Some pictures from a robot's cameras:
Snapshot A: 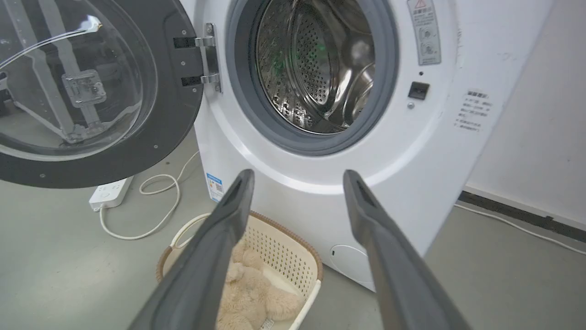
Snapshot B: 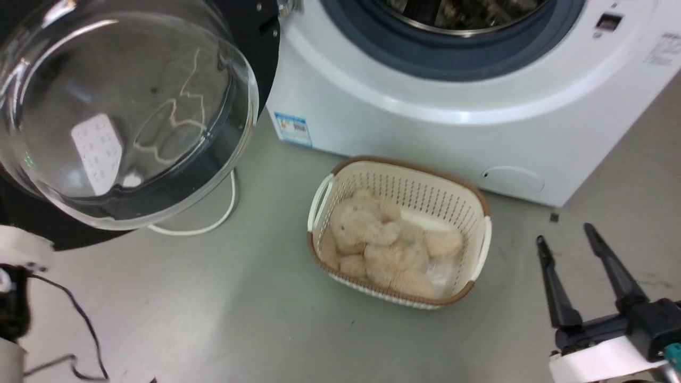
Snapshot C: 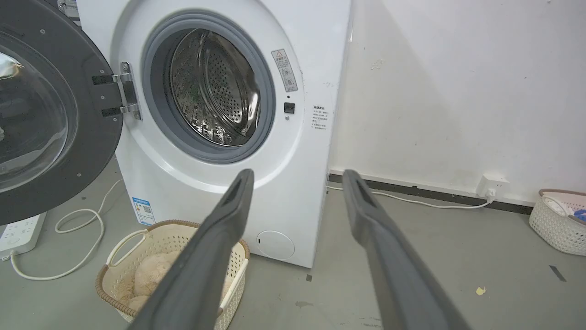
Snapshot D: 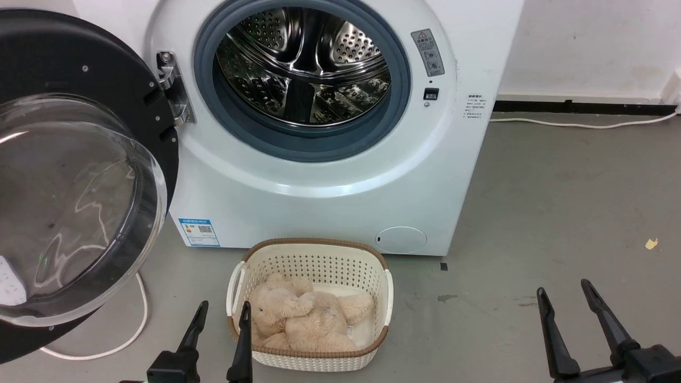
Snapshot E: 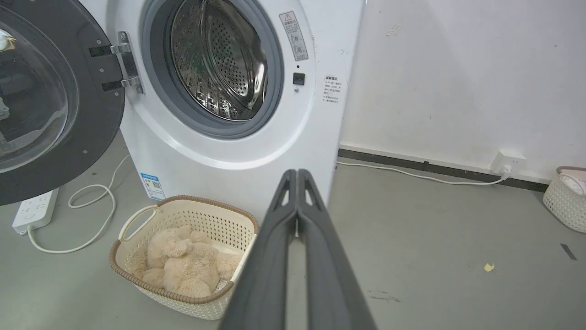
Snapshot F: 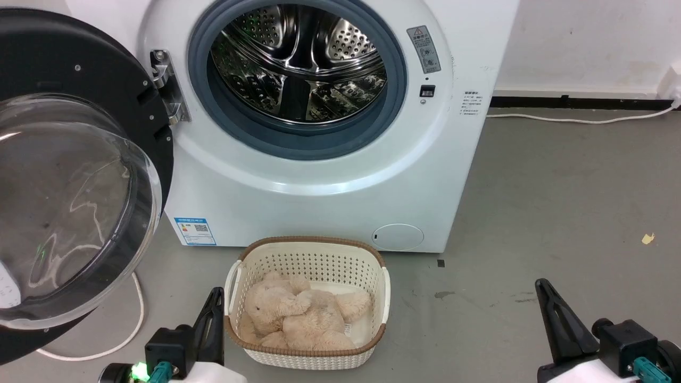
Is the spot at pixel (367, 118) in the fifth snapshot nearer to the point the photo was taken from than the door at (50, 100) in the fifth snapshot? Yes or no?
No.
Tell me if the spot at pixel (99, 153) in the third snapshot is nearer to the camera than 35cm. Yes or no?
No.
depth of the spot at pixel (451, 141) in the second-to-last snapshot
Estimated at 91.7cm.
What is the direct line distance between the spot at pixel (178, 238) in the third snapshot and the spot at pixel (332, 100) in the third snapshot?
Best guess: 54.9cm.
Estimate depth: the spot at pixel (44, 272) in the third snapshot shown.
About 60.4cm.
